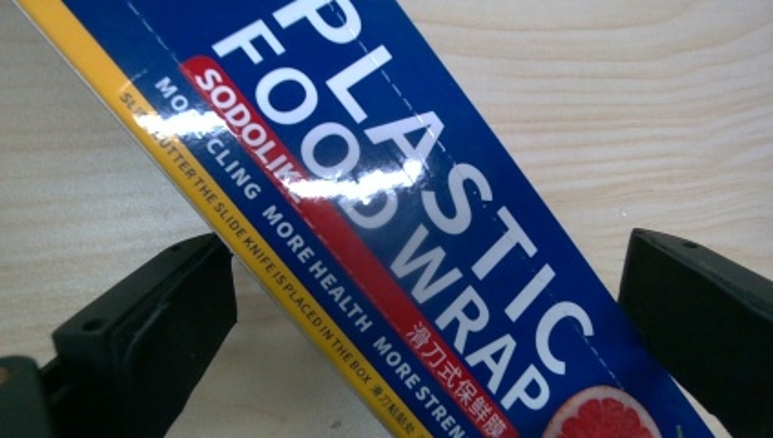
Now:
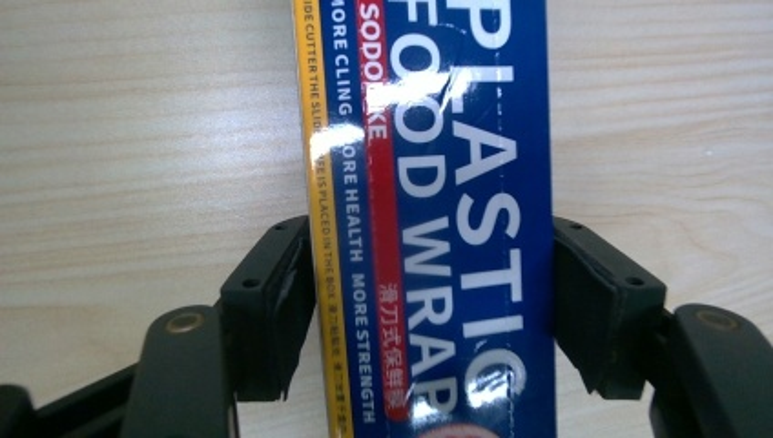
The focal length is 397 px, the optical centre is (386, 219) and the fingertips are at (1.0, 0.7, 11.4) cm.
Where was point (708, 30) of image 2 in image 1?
[607, 100]
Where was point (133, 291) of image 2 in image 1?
out of view
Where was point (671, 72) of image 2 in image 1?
[581, 137]
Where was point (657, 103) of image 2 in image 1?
[571, 166]
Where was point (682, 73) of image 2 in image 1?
[590, 139]
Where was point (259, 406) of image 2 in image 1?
out of view
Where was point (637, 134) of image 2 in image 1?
[556, 196]
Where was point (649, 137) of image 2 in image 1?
[568, 199]
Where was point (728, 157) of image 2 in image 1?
[641, 218]
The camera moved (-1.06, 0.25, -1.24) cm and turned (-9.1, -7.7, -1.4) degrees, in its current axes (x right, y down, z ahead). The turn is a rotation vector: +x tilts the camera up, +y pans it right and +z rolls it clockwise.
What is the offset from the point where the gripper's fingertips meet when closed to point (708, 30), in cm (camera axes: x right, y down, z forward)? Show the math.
In image 1: (607, 100)
Lens distortion: small
Corrected for the turn = (607, 100) rotated by (9.1, 7.7, 1.4) degrees = (706, 19)
Parallax in y = 19 - 30 = -11 px
Pixels from centre = 19 - 219 = -200 px
Depth = (focal length * move down - pixels from centre * move ahead) / parallax = (397 * 0.25 - (-200) * (-1.24)) / (-11) = (99.25 - 248) / (-11) = -148.75 / (-11) = 13.5 cm
Right of the camera = (x - centre x) * depth / focal length = (708 - 386) * 13.5 / 397 = 10.9 cm
Down from the camera = (y - centre y) * depth / focal length = (30 - 219) * 13.5 / 397 = -6.4 cm
From the fingertips = (right, down, depth) - fingertips = (10.9, -6.4, 13.5) - (1.0, 0.7, 11.4) = (9.9, -7.1, 2.1) cm
Is that point where the fingertips would close? no
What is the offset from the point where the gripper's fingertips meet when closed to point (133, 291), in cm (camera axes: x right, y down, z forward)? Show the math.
In image 1: out of view, so can't triangulate
Depth by eye ≈ 12.2 cm
Right of the camera = (x - centre x) * depth / focal length = (133 - 386) * 12.2 / 397 = -7.8 cm
Down from the camera = (y - centre y) * depth / focal length = (291 - 219) * 12.2 / 397 = 2.2 cm
From the fingertips = (right, down, depth) - fingertips = (-7.8, 2.2, 12.2) - (1.0, 0.7, 11.4) = (-8.8, 1.5, 0.8) cm
Is that point where the fingertips would close? no
